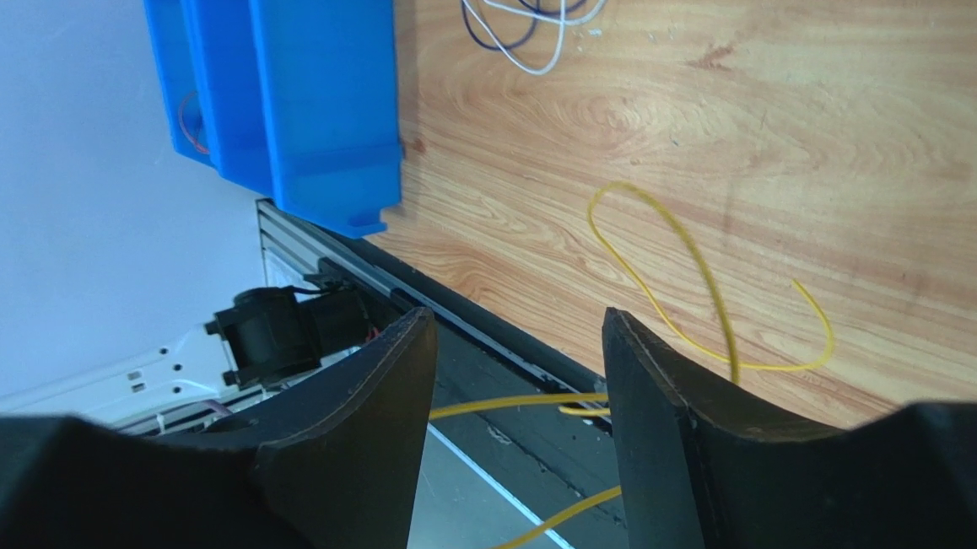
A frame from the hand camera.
<question>Relative to where the hand is now, is the blue bin near (280, 35) left or right? Tell me briefly.</question>
<answer>Left, as far as I can tell.</answer>
<question>What distance separates the blue bin near (280, 35) from the camera (millimetres)? Tell me briefly.</question>
<answer>376 millimeters.</answer>
